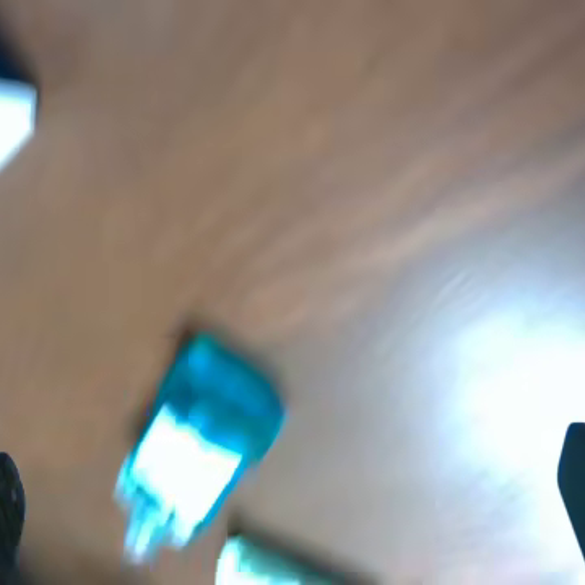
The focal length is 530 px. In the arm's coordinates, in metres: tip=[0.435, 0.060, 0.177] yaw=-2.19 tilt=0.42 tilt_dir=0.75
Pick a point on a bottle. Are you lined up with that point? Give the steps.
Bottle: pixel (199, 431)
Spot straight below the gripper: (432, 243)
Gap right in the image ≈ -0.116 m
Gap up in the image ≈ -0.118 m
Image right, in the arm's axes = (cos(yaw), sin(yaw)) = (cos(-2.19), sin(-2.19)) = (-0.580, -0.814)
Image up, in the arm's axes = (-sin(yaw), cos(yaw)) = (0.814, -0.580)
Move = gap right × image right + gap up × image up = -0.116 × (-0.580, -0.814) + (-0.118) × (0.814, -0.580) = (-0.029, 0.163) m
Goal = tip + move = (0.435, 0.060) + (-0.029, 0.163) = (0.406, 0.223) m
Distance to move = √((-0.029)² + 0.163²) = 0.166 m
Lined up (within 0.02 m)? 0.166 ≥ 0.02, so no
